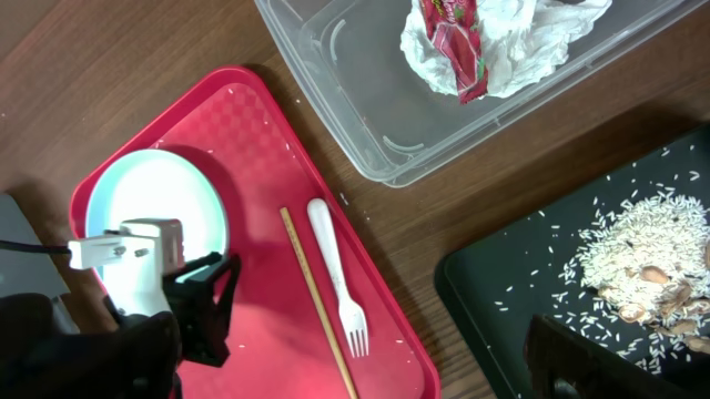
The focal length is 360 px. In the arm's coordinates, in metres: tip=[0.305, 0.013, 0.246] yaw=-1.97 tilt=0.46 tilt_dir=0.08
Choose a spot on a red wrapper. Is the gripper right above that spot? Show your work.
Red wrapper: pixel (459, 21)
Where the gripper would land: (413, 228)
Error right in the picture: about 0.038 m
Error up in the picture: about 0.177 m
Picture right, in the arm's axes = (cos(yaw), sin(yaw)) = (cos(-1.97), sin(-1.97)) = (-0.389, -0.921)
Picture up, in the arm's axes = (-sin(yaw), cos(yaw)) = (0.921, -0.389)
Move = error right * picture right + error up * picture up = 0.038 * (-0.389, -0.921) + 0.177 * (0.921, -0.389) = (0.148, -0.104) m
New position = tip + move = (0.305, 0.013) + (0.148, -0.104) = (0.453, -0.091) m
Distance to move = sqrt(0.148^2 + (-0.104)^2) = 0.181 m
Lined up (within 0.02 m)? 0.181 >= 0.02, so no
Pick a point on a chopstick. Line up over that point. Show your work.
Chopstick: pixel (284, 211)
Where the gripper would land: (413, 228)
Error right in the picture: about -0.132 m
Error up in the picture: about 0.014 m
Picture right, in the arm's axes = (cos(yaw), sin(yaw)) = (cos(-1.97), sin(-1.97)) = (-0.389, -0.921)
Picture up, in the arm's axes = (-sin(yaw), cos(yaw)) = (0.921, -0.389)
Move = error right * picture right + error up * picture up = -0.132 * (-0.389, -0.921) + 0.014 * (0.921, -0.389) = (0.064, 0.116) m
New position = tip + move = (0.305, 0.013) + (0.064, 0.116) = (0.369, 0.129) m
Distance to move = sqrt(0.064^2 + 0.116^2) = 0.132 m
Already lined up (within 0.02 m)? 0.132 >= 0.02, so no
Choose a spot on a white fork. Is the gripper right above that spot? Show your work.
White fork: pixel (351, 311)
Where the gripper would land: (413, 228)
Error right in the picture: about -0.059 m
Error up in the picture: about -0.084 m
Picture right, in the arm's axes = (cos(yaw), sin(yaw)) = (cos(-1.97), sin(-1.97)) = (-0.389, -0.921)
Picture up, in the arm's axes = (-sin(yaw), cos(yaw)) = (0.921, -0.389)
Move = error right * picture right + error up * picture up = -0.059 * (-0.389, -0.921) + (-0.084) * (0.921, -0.389) = (-0.054, 0.087) m
New position = tip + move = (0.305, 0.013) + (-0.054, 0.087) = (0.251, 0.100) m
Distance to move = sqrt((-0.054)^2 + 0.087^2) = 0.102 m
Lined up (within 0.02 m)? 0.102 >= 0.02, so no
